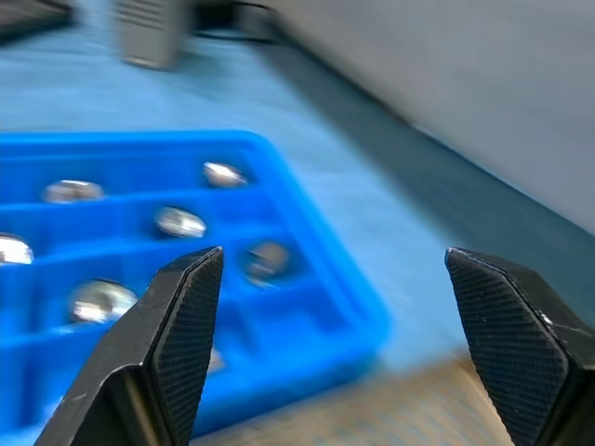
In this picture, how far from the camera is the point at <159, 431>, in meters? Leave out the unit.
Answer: 0.064
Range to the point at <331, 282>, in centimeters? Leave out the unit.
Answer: 23.1
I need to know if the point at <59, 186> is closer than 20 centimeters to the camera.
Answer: no
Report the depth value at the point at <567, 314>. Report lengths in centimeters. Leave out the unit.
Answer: 6.7
